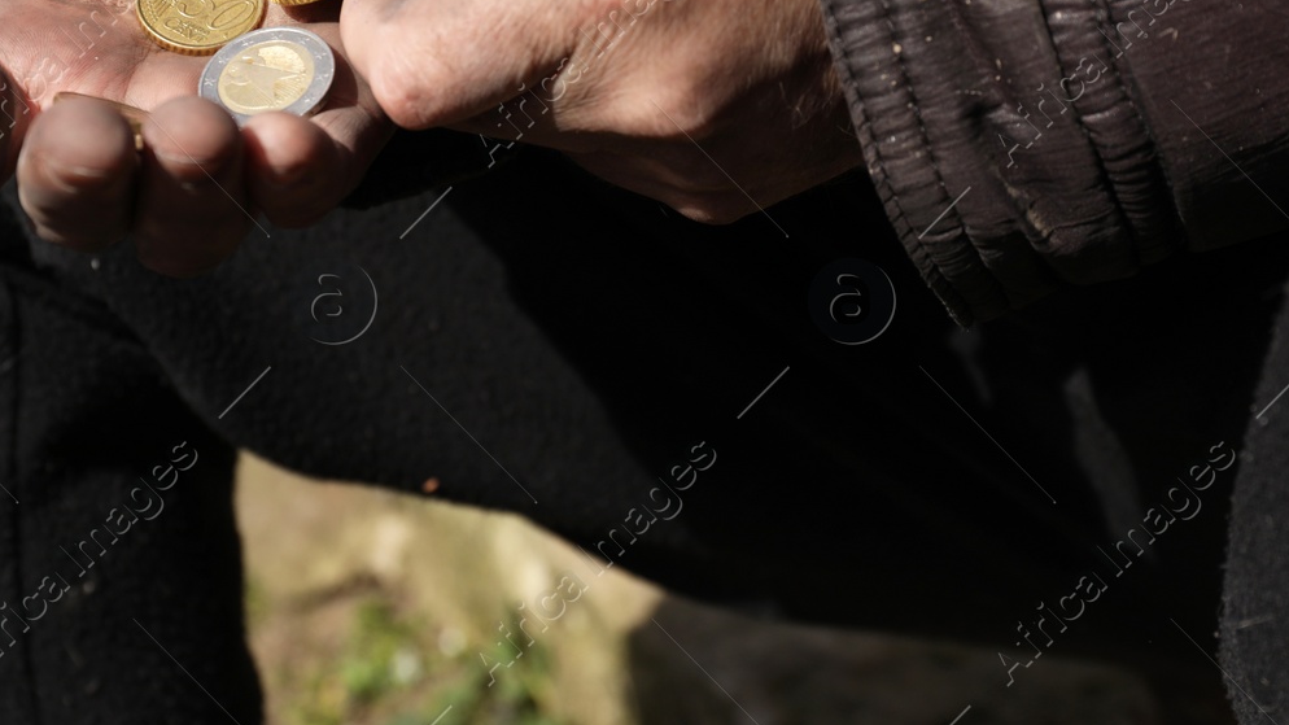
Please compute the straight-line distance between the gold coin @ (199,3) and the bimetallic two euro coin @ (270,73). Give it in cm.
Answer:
3 cm
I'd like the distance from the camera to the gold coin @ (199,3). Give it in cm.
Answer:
46 cm
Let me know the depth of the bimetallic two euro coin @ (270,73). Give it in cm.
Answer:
44 cm
